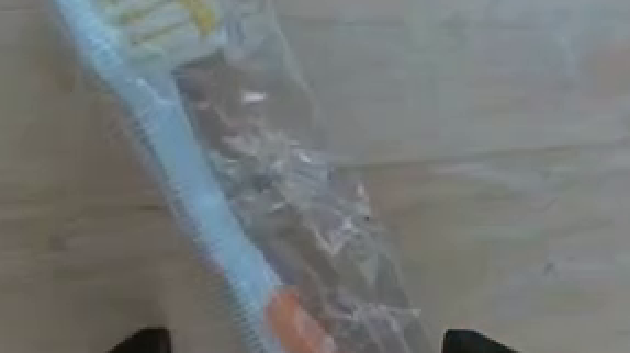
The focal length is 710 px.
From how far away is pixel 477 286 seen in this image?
0.097m

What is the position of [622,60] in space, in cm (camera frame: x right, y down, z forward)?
(3.8, -1.4, 9.6)

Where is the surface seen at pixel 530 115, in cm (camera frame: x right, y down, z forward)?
(2.7, -0.7, 9.4)

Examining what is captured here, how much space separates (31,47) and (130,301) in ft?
0.109

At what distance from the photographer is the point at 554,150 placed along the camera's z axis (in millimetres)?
95

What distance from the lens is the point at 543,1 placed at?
92mm

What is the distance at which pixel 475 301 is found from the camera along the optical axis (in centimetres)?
9.8

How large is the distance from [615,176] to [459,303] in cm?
2.6

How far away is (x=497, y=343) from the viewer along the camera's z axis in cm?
9.9

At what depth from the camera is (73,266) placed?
0.281 feet

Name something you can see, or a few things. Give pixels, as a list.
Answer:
- wrapped toothbrush [229, 205]

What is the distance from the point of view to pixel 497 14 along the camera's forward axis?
3.56 inches

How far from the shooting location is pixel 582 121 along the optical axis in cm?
9.5
